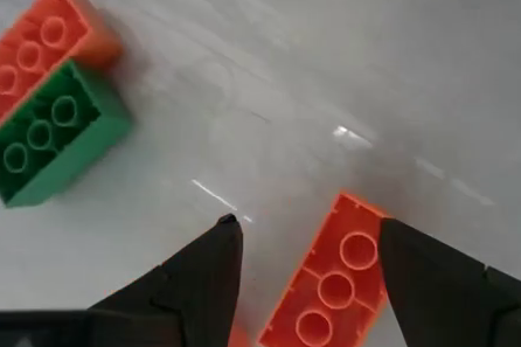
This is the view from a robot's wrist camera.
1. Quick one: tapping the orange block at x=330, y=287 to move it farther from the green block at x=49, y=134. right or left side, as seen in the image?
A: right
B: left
B
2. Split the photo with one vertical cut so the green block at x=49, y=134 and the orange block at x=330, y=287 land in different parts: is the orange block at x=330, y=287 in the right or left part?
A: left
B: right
B
